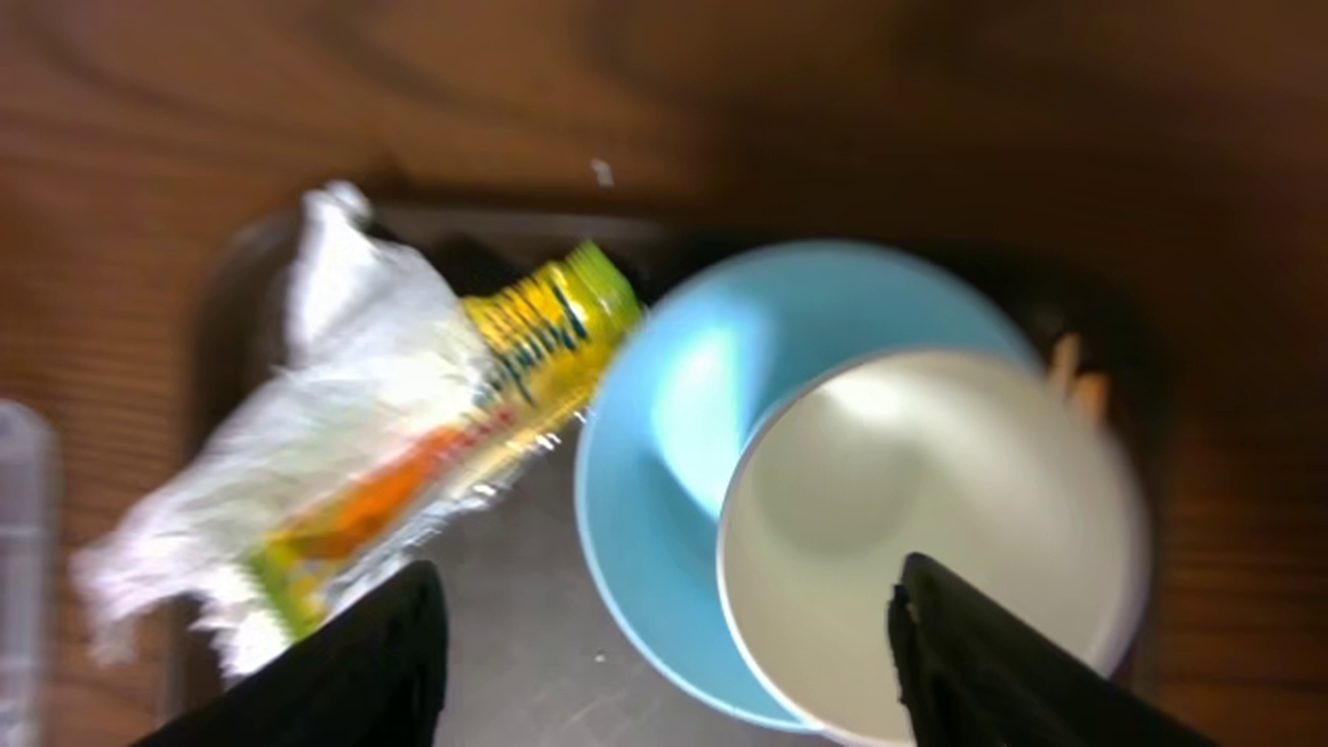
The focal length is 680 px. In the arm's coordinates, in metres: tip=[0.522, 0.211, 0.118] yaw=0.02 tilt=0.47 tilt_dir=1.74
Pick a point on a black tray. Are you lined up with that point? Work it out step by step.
Black tray: at (555, 685)
Spot straight below the gripper: (686, 499)
Offset right in the picture ≈ -0.043 m
Offset up in the picture ≈ -0.063 m
Picture right, in the arm's axes = (cos(yaw), sin(yaw)) = (cos(0.02), sin(0.02)) = (1.000, 0.020)
Picture up, in the arm's axes = (-sin(yaw), cos(yaw)) = (-0.020, 1.000)
Move = offset right × picture right + offset up × picture up = -0.043 × (1.000, 0.020) + (-0.063) × (-0.020, 1.000) = (-0.042, -0.064) m
New position = tip + move = (0.522, 0.211) + (-0.042, -0.064) = (0.480, 0.147) m
Length of the move = √((-0.042)² + (-0.064)²) = 0.077 m
Lined up (within 0.02 m)? 0.077 ≥ 0.02, so no
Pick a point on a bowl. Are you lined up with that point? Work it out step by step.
Bowl: at (810, 303)
Spot straight below the gripper: (686, 499)
Offset right in the picture ≈ 0.033 m
Offset up in the picture ≈ 0.055 m
Picture right, in the arm's axes = (cos(yaw), sin(yaw)) = (cos(0.02), sin(0.02)) = (1.000, 0.020)
Picture up, in the arm's axes = (-sin(yaw), cos(yaw)) = (-0.020, 1.000)
Move = offset right × picture right + offset up × picture up = 0.033 × (1.000, 0.020) + 0.055 × (-0.020, 1.000) = (0.032, 0.056) m
New position = tip + move = (0.522, 0.211) + (0.032, 0.056) = (0.554, 0.267) m
Length of the move = √(0.032² + 0.056²) = 0.064 m
Lined up (within 0.02 m)? 0.064 ≥ 0.02, so no
